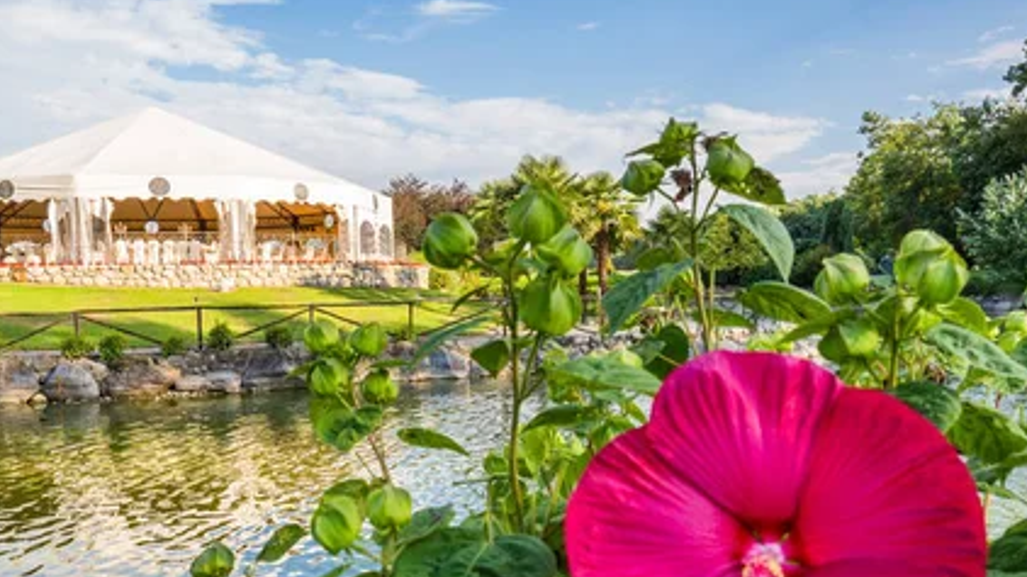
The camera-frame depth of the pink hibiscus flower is 56.9 cm.
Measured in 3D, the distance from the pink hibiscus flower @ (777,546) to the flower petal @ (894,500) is 6.2 cm.
